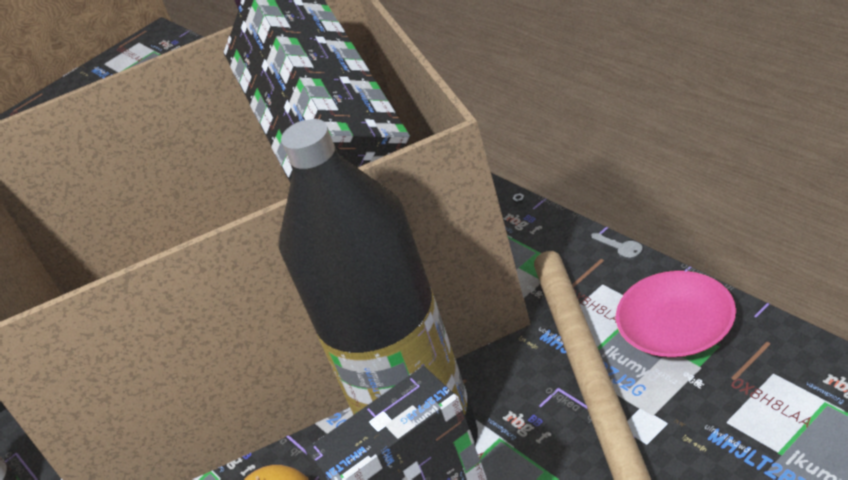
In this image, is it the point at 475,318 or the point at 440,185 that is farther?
the point at 475,318

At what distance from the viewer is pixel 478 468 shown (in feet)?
2.294

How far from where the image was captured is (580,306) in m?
0.916

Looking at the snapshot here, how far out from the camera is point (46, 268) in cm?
107.6

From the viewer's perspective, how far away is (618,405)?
82.0cm

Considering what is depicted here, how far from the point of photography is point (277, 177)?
111.0 cm

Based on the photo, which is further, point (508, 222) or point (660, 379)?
point (508, 222)

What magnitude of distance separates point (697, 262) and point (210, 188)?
1.197m

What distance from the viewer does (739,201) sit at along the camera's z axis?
2.126 metres

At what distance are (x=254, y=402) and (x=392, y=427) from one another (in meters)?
0.254

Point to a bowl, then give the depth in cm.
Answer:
(675, 314), 89.6 cm

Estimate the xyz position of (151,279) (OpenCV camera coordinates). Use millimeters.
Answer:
(-196, 28, 772)

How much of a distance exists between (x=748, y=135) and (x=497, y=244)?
1551mm

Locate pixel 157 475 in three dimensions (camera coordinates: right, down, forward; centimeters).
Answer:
(-21.9, 19.3, 88.0)

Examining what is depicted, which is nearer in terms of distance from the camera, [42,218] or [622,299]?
[622,299]

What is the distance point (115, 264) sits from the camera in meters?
1.101

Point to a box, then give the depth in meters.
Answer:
[310, 79], 0.847 meters

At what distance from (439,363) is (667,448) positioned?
7.32 inches

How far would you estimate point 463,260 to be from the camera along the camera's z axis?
0.865 metres
